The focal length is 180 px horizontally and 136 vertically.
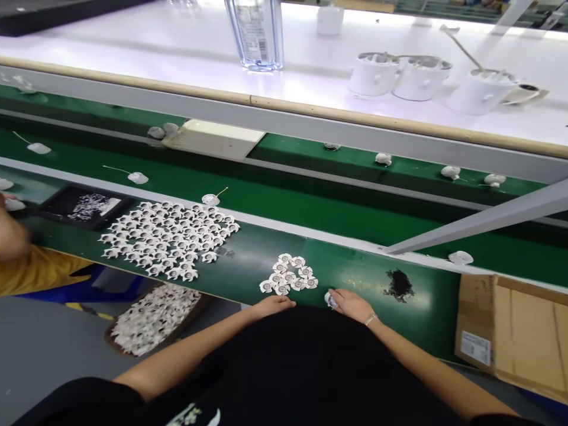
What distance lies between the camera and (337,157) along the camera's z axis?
0.856 meters

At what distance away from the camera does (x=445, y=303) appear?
50.7cm

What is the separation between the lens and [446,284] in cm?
52.6

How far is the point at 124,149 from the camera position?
33.67 inches

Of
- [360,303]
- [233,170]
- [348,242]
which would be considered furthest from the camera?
[233,170]

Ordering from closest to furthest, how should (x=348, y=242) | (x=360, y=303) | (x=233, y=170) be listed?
(x=360, y=303) → (x=348, y=242) → (x=233, y=170)

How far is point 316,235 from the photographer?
2.037 ft

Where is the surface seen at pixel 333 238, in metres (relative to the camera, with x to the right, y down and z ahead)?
(0.167, 0.114, 0.611)

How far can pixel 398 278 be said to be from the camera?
544 mm

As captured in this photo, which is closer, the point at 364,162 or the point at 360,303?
the point at 360,303

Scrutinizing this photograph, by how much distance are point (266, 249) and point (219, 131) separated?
769 mm

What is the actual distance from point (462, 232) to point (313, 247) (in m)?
0.390

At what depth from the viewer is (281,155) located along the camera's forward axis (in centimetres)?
90.0

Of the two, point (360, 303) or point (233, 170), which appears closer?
point (360, 303)

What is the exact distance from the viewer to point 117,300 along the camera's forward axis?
1.247 m

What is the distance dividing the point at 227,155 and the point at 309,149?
0.380 m

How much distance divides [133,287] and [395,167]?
1.727 metres

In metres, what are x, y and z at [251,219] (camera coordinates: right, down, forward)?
(-0.113, 0.031, 0.659)

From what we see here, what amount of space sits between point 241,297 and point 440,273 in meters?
0.621

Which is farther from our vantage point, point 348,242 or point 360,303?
point 348,242

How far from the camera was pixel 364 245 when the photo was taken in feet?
1.942

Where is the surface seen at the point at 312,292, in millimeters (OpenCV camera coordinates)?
(84, 309, 534)

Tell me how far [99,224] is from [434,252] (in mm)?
1130
